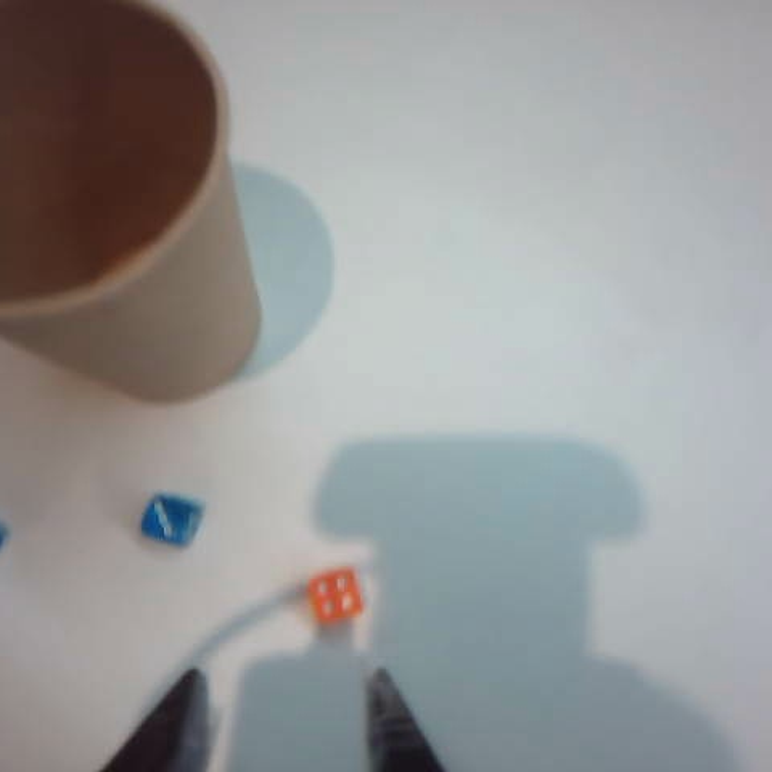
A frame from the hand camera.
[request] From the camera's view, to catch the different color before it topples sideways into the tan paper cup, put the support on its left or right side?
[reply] left
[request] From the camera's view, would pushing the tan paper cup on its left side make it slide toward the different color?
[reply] yes
